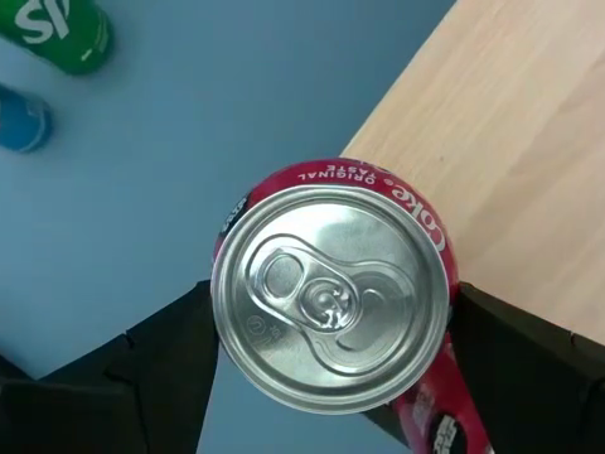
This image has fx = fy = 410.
Prompt: How far from the camera would you say the red cola can at (332,303) is? (in inches) Answer in a sentence.
Response: It's 3.9 in away.

Prompt: i need the depth for the point at (255,73)
(in inches) Tell me briefly.
Response: Roughly 13.8 in from the viewpoint.

Prompt: Report the depth value at the point at (601,365). (in inches) Tell me briefly.
Response: Roughly 2.5 in from the viewpoint.

Prompt: Please tell me the depth of the point at (66,35) as seen from the camera. (in inches) Tell me briefly.
Response: About 11.6 in.

Prompt: From this vantage point, how far off is the point at (24,182)? (in inches) Tell me briefly.
Response: About 13.5 in from the camera.

Prompt: The point at (39,232) — depth? (in inches) Answer in a sentence.
Response: It's about 13.7 in away.

Prompt: Can you tell how far the point at (83,58) is from the camera? (in inches) Answer in a sentence.
Response: It's about 12.6 in away.

